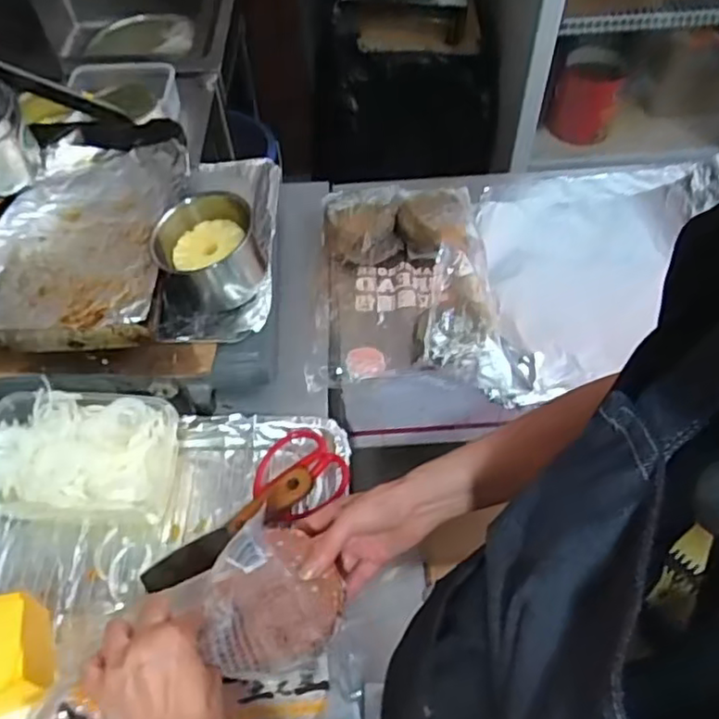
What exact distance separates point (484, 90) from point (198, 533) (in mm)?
1107

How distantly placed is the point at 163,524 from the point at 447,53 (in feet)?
3.64

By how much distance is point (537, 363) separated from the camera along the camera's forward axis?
0.74 meters

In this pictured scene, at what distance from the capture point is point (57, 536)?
70.7 cm

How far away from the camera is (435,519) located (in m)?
0.56

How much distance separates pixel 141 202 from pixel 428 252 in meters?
0.36

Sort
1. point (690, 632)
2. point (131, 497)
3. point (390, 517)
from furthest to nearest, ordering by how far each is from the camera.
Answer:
point (131, 497), point (390, 517), point (690, 632)

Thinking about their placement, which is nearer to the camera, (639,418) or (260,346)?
(639,418)

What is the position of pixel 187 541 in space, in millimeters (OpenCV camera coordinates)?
(-183, 194, 695)

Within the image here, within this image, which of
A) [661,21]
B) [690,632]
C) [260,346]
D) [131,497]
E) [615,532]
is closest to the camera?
[690,632]

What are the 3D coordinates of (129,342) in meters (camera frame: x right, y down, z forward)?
(-0.240, -0.018, 0.680)

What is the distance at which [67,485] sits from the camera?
643 mm

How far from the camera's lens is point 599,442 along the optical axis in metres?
0.31

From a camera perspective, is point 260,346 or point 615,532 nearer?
point 615,532

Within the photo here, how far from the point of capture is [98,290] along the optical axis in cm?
69.9

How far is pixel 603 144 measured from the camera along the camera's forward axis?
4.637ft

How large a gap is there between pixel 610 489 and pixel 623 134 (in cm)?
133.6

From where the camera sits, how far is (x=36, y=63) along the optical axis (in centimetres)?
112.9

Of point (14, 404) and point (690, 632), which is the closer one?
point (690, 632)

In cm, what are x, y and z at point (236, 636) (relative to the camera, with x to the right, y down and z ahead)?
(-9.1, 20.5, 48.3)

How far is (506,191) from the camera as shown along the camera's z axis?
89.4 cm

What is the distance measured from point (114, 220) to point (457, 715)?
623mm

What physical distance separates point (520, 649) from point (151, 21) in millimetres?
1513
